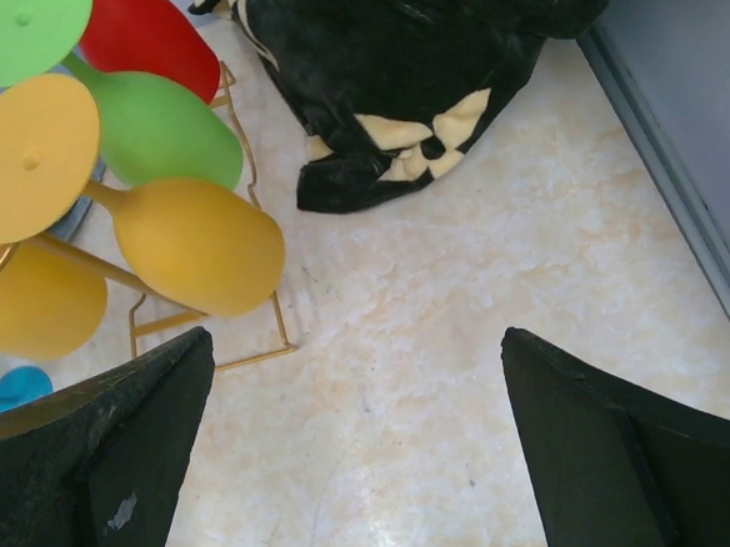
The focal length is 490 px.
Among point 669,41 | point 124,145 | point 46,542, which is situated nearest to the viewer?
point 46,542

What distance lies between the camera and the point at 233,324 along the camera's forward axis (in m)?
0.53

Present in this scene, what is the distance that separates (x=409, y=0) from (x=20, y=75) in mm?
274

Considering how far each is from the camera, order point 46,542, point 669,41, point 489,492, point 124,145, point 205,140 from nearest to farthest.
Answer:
point 46,542 < point 124,145 < point 205,140 < point 489,492 < point 669,41

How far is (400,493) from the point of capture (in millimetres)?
462

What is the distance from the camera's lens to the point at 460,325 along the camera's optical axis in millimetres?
492

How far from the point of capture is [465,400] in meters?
0.47

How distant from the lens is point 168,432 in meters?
0.12

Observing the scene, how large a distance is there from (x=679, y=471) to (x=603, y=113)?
0.55 meters

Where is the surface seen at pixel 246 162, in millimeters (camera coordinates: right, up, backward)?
(-137, 129, -571)

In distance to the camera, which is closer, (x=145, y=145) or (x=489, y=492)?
(x=145, y=145)

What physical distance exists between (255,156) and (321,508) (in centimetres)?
38.6

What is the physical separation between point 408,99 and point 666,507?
0.43 meters

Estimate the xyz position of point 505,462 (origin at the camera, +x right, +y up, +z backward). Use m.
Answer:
(0.132, -0.177, -0.456)

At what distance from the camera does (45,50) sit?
21.4 centimetres

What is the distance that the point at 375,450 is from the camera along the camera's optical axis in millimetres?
474

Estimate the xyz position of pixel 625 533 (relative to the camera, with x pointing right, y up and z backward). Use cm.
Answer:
(4.4, -4.4, -8.1)

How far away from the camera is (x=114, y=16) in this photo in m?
0.31

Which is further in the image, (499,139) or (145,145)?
(499,139)

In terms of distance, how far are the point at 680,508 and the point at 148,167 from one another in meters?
0.31

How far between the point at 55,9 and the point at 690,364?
21.44 inches

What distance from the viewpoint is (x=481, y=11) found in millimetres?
376

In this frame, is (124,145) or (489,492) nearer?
(124,145)
